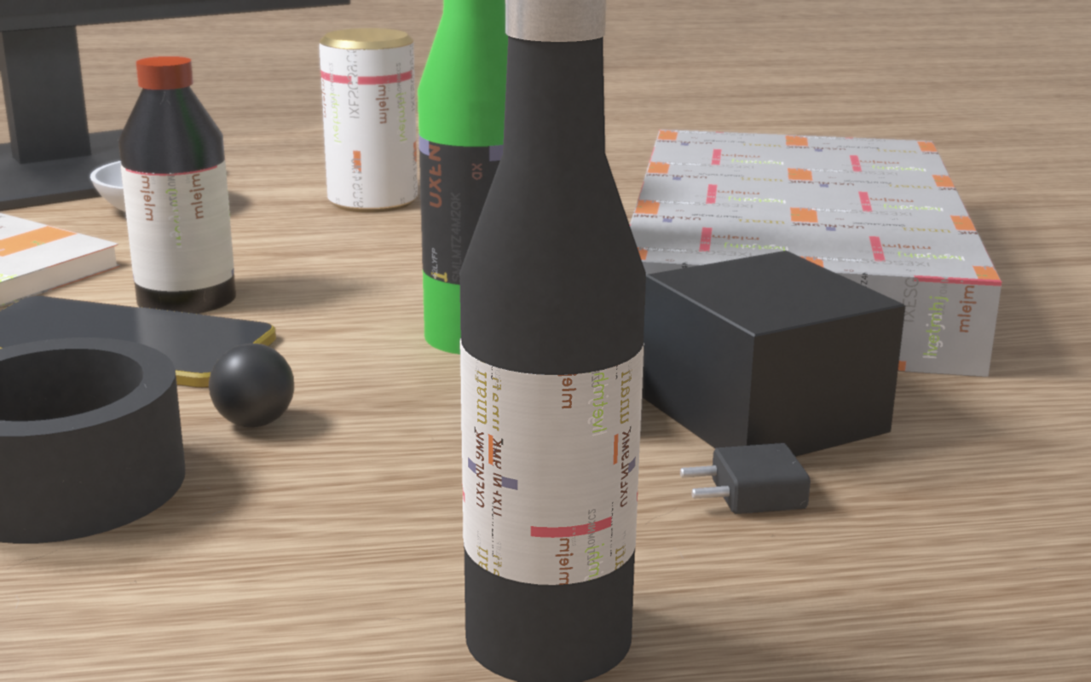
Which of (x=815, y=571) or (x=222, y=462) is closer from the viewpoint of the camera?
(x=815, y=571)

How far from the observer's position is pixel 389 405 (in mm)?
665

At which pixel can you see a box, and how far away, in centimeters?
[832, 222], 77.3 centimeters

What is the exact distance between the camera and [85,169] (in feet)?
3.398

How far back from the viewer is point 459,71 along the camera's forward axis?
673 mm

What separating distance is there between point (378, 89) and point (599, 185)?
55.5 cm

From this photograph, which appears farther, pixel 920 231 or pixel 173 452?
pixel 920 231

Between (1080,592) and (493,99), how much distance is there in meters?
0.355

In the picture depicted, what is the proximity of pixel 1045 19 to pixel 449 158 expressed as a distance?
1.424 m

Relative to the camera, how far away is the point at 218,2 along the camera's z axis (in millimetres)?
1082

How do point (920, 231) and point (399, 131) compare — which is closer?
point (920, 231)

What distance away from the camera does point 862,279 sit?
2.276 ft

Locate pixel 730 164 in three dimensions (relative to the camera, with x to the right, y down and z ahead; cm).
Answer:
(12.2, -11.7, 89.2)

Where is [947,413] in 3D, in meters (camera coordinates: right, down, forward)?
(0.198, 0.035, 0.663)

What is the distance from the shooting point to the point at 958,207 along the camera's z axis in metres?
0.804

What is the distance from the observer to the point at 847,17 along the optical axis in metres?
1.851

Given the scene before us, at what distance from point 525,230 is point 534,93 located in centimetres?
4.1

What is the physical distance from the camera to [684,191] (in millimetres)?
832
